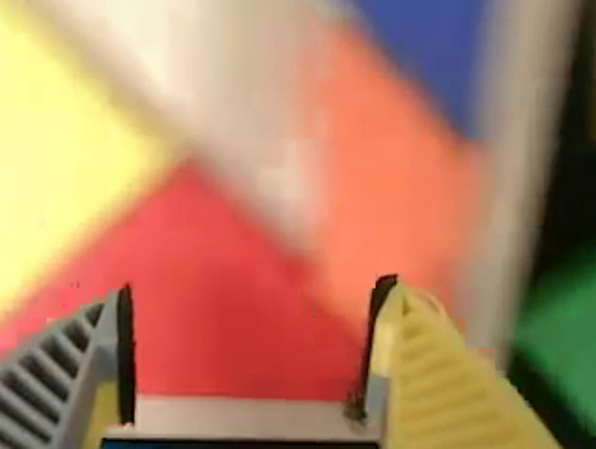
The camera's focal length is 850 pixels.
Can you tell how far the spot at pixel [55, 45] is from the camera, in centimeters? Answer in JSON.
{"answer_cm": 13.0}
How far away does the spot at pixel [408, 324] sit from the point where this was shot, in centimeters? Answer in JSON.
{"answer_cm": 11.9}
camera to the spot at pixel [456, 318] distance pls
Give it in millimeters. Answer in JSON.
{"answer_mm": 161}
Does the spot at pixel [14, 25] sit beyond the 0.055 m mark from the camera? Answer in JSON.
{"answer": true}
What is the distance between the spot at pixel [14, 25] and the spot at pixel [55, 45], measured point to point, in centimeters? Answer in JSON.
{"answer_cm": 0.7}
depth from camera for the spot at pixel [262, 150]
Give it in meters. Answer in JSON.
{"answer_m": 0.143}
